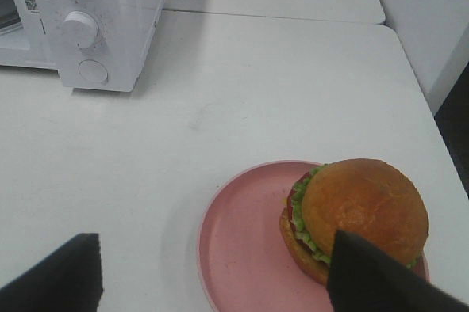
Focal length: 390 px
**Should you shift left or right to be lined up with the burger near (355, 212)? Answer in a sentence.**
In this image, the burger near (355, 212) sits on the gripper's right.

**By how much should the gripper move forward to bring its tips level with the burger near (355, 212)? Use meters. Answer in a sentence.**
Along the gripper's pointing direction, the burger near (355, 212) lies ahead of the fingertips by 0.166 meters.

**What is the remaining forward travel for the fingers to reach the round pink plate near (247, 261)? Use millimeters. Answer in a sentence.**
The fingertips would draw level with the round pink plate near (247, 261) after a forward move of 217 millimeters.

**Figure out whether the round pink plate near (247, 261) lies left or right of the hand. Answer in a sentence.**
For alignment with the round pink plate near (247, 261), the direction of travel is right.

